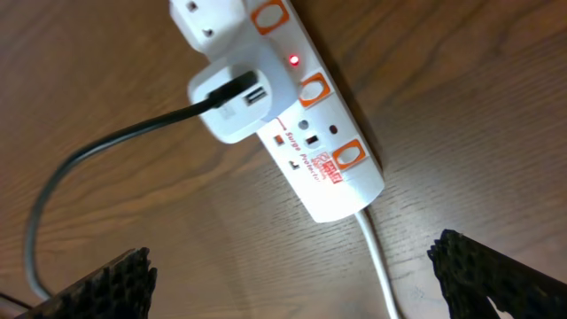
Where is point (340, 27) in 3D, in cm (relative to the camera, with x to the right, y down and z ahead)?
(4.0, -8.8, 19.4)

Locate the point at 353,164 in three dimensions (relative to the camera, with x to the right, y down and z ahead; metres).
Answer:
(0.053, 0.005, 0.210)

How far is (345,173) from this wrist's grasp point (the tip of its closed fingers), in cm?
12.9

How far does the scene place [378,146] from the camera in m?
0.224

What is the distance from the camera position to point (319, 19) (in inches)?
7.67

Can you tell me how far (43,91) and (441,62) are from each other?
1.159ft

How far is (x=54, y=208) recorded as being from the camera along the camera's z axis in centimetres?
36.3

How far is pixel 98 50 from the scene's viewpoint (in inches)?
9.71

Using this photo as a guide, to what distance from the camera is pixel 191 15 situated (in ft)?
0.607

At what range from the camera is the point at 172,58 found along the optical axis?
234 millimetres

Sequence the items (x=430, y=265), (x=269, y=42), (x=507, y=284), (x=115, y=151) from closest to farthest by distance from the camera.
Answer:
(x=507, y=284) < (x=269, y=42) < (x=430, y=265) < (x=115, y=151)

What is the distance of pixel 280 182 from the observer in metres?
0.262

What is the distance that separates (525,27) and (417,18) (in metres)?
0.061

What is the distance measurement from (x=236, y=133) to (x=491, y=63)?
0.557ft

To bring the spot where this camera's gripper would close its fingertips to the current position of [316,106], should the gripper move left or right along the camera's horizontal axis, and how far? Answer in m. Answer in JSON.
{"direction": "right", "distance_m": 0.025}

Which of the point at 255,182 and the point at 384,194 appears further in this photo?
the point at 255,182

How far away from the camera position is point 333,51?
201 millimetres

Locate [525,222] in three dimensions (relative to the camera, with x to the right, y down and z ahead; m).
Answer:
(0.191, 0.051, 0.222)

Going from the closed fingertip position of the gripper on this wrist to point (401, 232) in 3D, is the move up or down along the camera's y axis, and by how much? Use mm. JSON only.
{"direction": "down", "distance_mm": 31}

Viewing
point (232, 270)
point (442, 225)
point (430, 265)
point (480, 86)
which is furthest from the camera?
point (232, 270)

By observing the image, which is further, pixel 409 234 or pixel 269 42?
pixel 409 234

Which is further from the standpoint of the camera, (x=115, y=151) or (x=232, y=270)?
(x=232, y=270)

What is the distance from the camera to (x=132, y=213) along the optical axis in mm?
331

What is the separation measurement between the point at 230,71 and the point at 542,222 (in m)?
0.256

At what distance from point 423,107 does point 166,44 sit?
20.2 centimetres

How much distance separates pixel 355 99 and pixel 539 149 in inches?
5.13

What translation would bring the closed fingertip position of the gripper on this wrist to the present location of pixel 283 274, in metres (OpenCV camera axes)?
(0.004, 0.092, 0.218)
